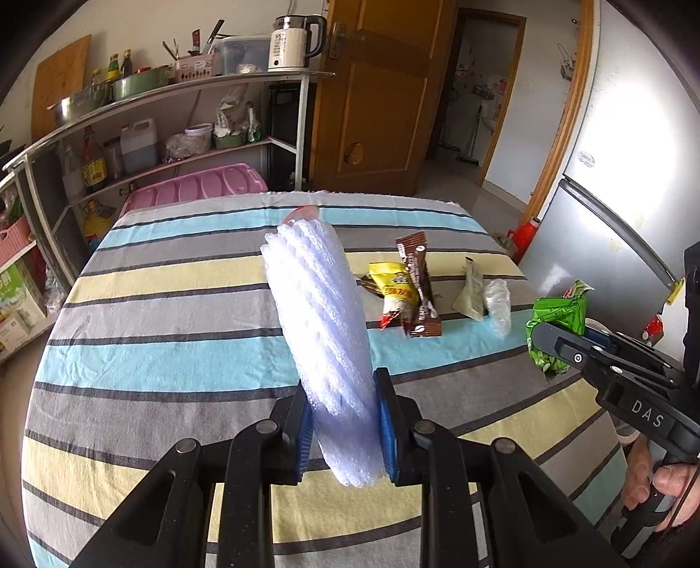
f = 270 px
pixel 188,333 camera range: 19.1 cm
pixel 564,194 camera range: 52.7 cm
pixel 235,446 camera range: 6.4 cm
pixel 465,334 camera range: 22.9 cm
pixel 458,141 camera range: 279.4 cm
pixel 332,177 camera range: 119.7 cm
